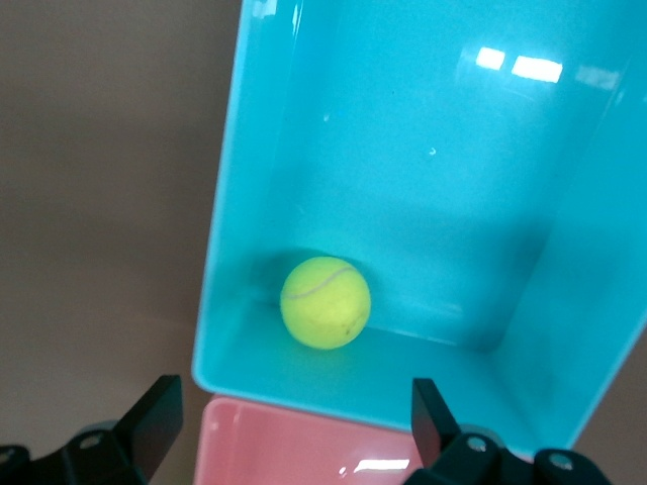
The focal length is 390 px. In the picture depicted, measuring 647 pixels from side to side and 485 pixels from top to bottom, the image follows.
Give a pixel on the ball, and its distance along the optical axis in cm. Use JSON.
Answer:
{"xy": [324, 301], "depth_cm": 27.0}

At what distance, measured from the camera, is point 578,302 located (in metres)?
0.247

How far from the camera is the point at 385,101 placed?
0.260 metres

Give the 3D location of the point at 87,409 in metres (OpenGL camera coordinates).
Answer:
(-0.213, -0.148, -0.346)

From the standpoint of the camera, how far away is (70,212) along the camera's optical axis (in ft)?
0.951

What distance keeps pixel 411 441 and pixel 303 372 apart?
0.144m

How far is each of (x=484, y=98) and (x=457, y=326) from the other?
17.1 centimetres

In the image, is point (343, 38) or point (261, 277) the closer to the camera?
point (343, 38)

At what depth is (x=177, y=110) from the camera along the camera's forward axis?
26.5 centimetres

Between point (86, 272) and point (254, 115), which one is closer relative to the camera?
point (254, 115)

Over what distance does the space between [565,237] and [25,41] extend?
38.7 centimetres

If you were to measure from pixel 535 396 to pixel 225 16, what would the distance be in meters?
0.322

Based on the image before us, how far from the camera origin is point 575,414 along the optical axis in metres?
0.229

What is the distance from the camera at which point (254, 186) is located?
9.77 inches

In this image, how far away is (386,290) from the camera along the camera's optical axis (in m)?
0.304

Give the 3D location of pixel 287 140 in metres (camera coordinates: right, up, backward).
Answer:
(-0.026, 0.071, -0.270)

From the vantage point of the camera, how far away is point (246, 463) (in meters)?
0.355

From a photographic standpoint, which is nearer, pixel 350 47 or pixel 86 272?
pixel 350 47
